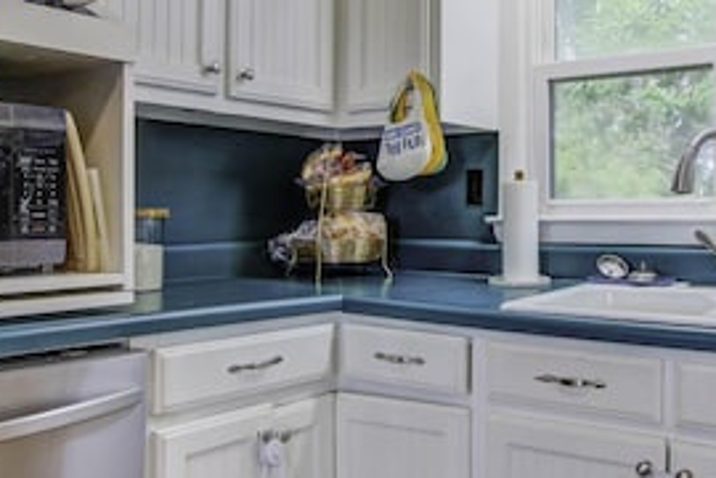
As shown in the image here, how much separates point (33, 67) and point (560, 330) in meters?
1.28

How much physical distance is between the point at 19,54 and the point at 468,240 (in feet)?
4.18

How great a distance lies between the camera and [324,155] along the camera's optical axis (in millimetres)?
2399

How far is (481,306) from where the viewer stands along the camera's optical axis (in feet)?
5.45

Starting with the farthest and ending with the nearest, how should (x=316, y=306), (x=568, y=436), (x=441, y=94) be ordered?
(x=441, y=94)
(x=316, y=306)
(x=568, y=436)

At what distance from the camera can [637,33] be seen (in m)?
2.12

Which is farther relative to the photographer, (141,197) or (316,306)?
(141,197)

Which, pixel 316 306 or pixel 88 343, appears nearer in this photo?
pixel 88 343

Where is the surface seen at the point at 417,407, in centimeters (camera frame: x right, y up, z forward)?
(15, -38, 175)

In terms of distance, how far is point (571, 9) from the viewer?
2283 mm

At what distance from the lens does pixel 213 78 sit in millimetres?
2140

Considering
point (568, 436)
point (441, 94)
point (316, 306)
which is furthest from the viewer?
point (441, 94)

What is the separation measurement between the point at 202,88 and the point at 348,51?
0.49m

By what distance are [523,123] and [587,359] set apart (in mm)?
1075

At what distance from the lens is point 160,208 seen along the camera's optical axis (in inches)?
92.9

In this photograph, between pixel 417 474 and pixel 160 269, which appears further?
pixel 160 269

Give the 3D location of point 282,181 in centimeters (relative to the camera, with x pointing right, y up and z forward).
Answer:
(-22, 20, 265)

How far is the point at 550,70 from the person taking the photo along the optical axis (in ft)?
7.48

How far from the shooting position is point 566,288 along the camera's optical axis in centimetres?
197

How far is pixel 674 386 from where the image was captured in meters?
1.34

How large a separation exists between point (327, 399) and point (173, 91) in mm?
874

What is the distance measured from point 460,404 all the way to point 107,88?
1.02 metres

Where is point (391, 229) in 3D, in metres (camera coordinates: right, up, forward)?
(0.13, 0.03, 2.57)
